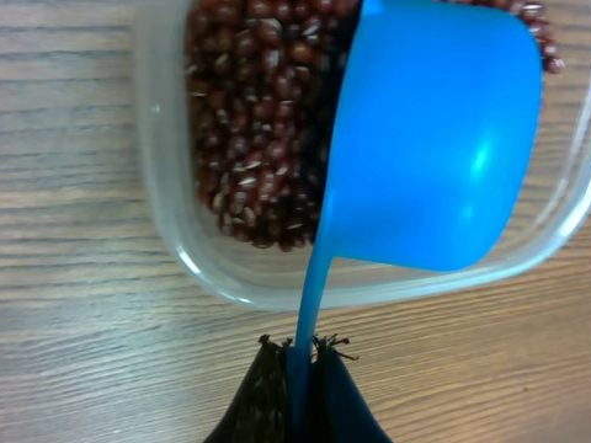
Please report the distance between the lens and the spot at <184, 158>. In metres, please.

The estimated depth of the spot at <184, 158> from the camera is 0.173 m.

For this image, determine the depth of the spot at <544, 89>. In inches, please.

The spot at <544, 89> is at a depth of 8.2 in.

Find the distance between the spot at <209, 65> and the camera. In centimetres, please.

The spot at <209, 65> sits 11.5 cm from the camera.

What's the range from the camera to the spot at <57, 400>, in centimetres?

The depth of the spot at <57, 400> is 20.3 cm.

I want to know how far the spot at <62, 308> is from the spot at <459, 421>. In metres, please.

The 3D distance between the spot at <62, 308> and the spot at <459, 421> comes to 0.297 m.

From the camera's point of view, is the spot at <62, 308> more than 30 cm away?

no

